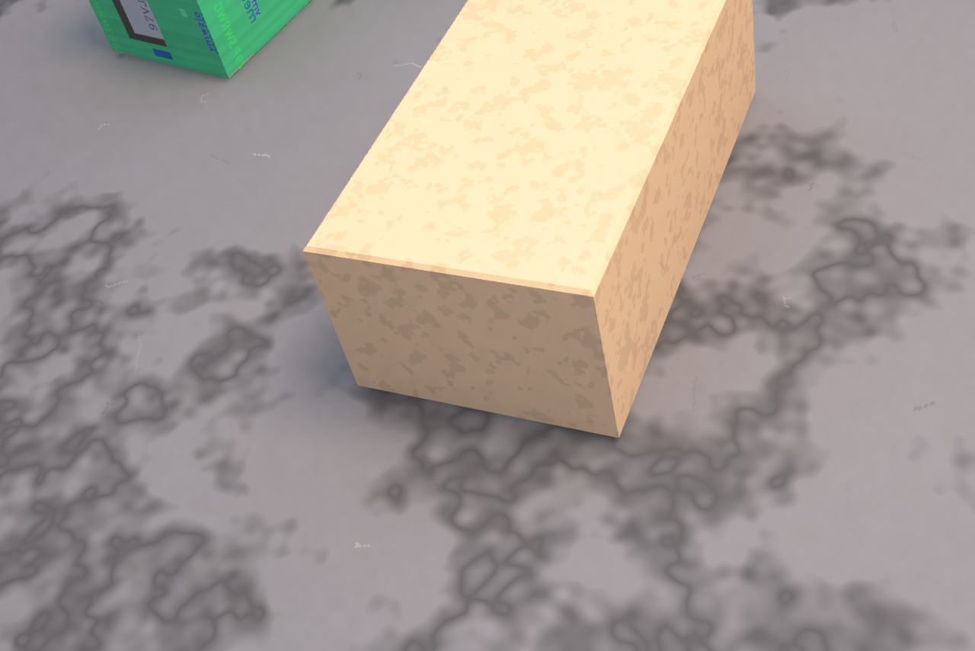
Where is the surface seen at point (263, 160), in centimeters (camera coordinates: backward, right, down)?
(-32.6, -5.9, -4.3)

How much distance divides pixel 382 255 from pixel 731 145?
4.07 inches

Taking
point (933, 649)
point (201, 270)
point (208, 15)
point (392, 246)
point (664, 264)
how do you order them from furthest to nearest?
1. point (208, 15)
2. point (201, 270)
3. point (664, 264)
4. point (392, 246)
5. point (933, 649)

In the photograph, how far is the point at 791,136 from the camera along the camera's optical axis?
0.294 metres

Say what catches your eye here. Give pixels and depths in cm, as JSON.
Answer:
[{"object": "box", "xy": [537, 204], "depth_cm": 23.1}]

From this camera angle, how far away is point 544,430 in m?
0.248

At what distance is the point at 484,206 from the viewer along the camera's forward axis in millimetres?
233

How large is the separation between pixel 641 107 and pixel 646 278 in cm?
3.4

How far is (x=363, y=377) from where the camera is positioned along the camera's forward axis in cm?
26.1

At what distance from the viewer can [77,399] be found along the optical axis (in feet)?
0.914

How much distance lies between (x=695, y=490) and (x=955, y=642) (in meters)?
0.052

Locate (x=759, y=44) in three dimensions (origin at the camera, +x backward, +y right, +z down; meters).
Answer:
(-0.320, 0.070, -0.072)

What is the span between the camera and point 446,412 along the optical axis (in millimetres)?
256

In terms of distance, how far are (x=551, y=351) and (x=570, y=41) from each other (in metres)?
0.074

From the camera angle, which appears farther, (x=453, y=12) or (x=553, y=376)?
(x=453, y=12)

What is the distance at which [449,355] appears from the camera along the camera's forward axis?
0.243m

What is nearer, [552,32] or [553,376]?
[553,376]

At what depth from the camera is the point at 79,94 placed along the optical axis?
36.5cm
